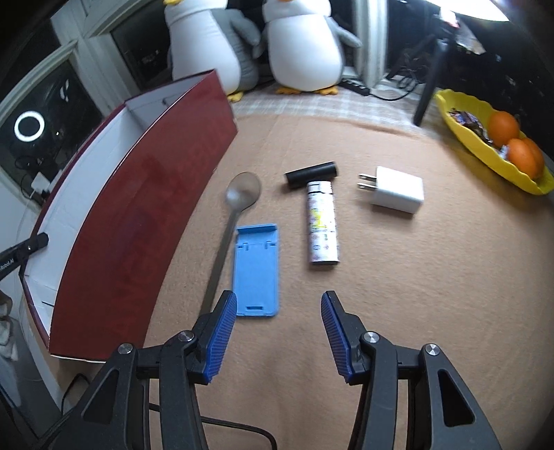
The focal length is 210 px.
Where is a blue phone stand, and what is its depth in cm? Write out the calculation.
Location: (257, 270)
Endpoints: (232, 270), (278, 270)
Apparent span = 278 - 232 = 46 px
True span: about 3.9 cm
Distance from the camera = focal length * true span / apparent span = 210 * 3.9 / 46 = 17.8 cm
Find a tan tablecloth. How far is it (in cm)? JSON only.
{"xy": [416, 294], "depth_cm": 14.7}
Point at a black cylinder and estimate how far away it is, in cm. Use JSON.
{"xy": [311, 174], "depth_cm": 20.0}
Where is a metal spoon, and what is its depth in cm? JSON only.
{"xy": [232, 222], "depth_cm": 20.1}
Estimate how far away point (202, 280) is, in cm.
18.2
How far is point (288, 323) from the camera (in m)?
0.156
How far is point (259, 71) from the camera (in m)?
0.310
